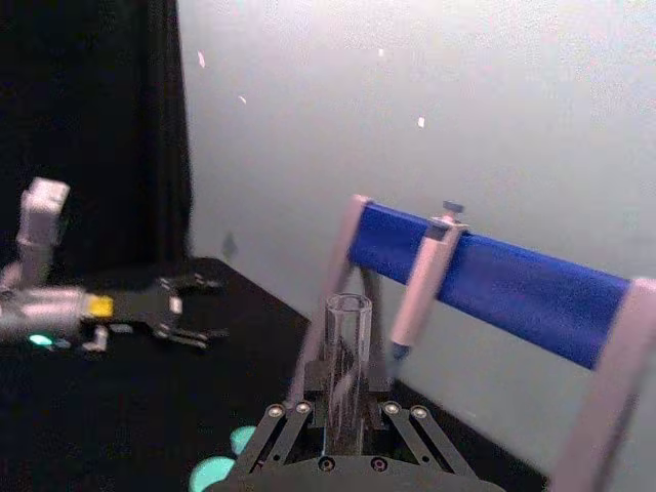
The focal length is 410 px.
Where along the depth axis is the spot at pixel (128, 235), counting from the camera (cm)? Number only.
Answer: 100.1
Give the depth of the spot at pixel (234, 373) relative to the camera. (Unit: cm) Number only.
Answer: 56.8
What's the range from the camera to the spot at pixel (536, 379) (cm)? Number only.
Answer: 44.5
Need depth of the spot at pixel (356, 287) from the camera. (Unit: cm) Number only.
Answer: 63.4
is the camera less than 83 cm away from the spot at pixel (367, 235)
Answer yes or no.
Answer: Yes
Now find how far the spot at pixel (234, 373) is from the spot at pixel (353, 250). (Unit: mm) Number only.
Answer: 261
